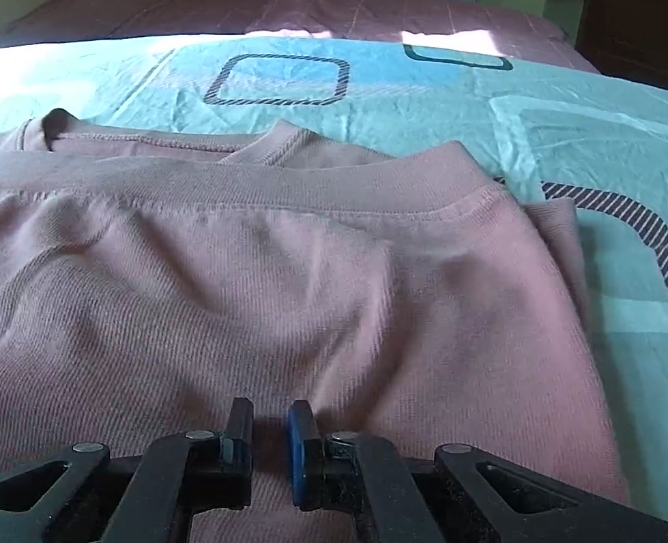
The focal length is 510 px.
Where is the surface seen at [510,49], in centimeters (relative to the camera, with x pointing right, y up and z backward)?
(47.2, 57.5, -118.5)

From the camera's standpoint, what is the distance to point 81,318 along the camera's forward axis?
17.3cm

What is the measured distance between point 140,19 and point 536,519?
188.1cm

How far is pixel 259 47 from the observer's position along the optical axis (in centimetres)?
45.0

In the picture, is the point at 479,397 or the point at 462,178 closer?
the point at 479,397

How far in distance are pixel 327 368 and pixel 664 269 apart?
203 mm

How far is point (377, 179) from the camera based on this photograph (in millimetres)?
276

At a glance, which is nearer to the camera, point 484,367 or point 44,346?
point 44,346

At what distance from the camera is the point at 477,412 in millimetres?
174

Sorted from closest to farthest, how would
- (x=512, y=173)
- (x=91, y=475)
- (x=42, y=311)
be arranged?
1. (x=91, y=475)
2. (x=42, y=311)
3. (x=512, y=173)

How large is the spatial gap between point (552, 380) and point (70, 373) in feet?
0.58

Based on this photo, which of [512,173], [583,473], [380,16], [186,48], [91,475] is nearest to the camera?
[91,475]

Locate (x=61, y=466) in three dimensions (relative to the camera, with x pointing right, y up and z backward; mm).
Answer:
(-47, -34, -75)

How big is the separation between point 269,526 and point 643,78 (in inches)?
133.27

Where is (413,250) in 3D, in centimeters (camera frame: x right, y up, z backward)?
(3.6, 1.0, -22.8)

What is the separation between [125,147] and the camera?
11.79 inches

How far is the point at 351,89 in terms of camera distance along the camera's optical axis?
15.14 inches

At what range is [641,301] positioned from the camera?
0.737 ft

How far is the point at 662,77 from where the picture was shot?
254.4cm

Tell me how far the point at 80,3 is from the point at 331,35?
3.648 ft

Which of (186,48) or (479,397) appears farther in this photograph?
(186,48)

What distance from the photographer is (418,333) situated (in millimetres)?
194

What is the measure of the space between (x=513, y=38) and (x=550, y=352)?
4.529ft
